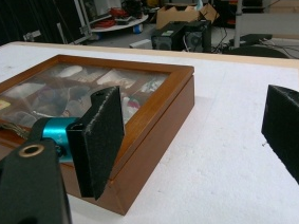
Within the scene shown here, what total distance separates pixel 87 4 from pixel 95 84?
9.212ft

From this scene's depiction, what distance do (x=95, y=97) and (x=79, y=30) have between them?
2864mm

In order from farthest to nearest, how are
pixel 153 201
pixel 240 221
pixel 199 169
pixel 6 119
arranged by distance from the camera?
pixel 6 119 > pixel 199 169 > pixel 153 201 > pixel 240 221

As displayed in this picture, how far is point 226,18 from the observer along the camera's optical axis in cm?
263.8

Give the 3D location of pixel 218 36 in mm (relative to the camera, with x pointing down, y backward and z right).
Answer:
(-824, -2437, 752)

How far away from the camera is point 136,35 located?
9.849 feet

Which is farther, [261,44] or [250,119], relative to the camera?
[261,44]

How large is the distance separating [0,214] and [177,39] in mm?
1797

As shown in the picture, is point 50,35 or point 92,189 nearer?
point 92,189

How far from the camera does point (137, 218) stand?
21.4 cm

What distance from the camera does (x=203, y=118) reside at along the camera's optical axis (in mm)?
317

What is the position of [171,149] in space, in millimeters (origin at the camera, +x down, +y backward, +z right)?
(46, -278, 28)

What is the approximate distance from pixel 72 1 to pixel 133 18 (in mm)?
791

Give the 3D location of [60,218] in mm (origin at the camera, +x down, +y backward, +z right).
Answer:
(23, -51, -19)

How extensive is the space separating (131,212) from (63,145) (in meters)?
0.158

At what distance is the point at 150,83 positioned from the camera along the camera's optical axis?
1.029 ft

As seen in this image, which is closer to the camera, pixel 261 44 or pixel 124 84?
pixel 124 84

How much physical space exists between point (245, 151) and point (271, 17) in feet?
5.461

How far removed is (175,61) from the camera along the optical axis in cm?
48.7

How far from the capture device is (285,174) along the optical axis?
222 millimetres

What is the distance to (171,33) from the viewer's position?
1.733m

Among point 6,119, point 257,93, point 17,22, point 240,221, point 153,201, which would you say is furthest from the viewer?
point 17,22

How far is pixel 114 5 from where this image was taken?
3.055m
